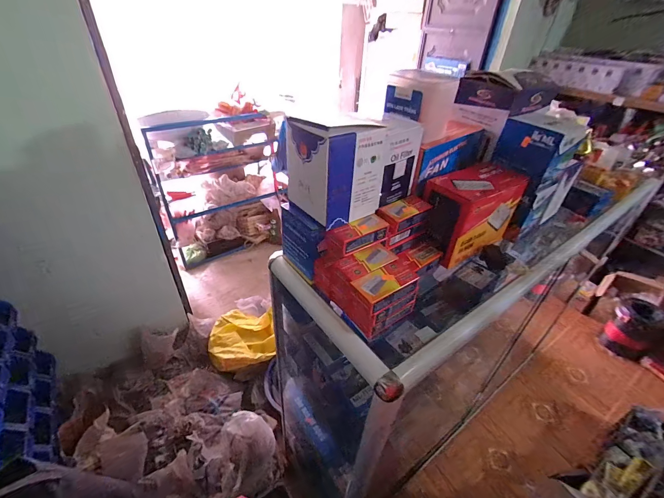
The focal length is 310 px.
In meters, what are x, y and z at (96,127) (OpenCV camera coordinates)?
(-1.053, -0.543, 1.380)

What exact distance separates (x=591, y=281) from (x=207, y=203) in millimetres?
3019

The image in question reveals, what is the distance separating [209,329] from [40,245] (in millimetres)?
870

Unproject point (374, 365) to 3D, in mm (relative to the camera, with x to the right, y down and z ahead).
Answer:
(67, 183, 486)

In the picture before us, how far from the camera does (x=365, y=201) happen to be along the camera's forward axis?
561mm

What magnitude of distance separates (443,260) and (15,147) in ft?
5.67

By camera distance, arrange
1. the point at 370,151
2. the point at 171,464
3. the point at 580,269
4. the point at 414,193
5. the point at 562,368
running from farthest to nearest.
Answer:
1. the point at 580,269
2. the point at 562,368
3. the point at 171,464
4. the point at 414,193
5. the point at 370,151

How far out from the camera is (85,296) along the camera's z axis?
60.85 inches

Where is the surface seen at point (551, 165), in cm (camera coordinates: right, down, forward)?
(48.9, -18.6, 68.5)

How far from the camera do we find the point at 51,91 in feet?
4.05

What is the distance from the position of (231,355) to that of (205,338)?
0.885ft

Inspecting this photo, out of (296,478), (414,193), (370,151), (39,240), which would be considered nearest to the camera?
(370,151)

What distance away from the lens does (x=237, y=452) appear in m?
1.15

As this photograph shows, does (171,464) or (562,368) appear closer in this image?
(171,464)

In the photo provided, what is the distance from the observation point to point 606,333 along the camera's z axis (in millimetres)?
2179

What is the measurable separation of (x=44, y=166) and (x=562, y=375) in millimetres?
2904

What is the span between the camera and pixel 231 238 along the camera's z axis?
263.0 cm

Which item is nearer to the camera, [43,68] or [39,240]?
[43,68]

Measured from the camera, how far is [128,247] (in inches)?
63.89

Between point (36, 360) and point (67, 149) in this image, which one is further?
point (67, 149)

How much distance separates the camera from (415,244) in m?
0.65

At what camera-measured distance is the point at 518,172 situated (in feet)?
2.36

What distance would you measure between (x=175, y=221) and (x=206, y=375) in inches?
45.82
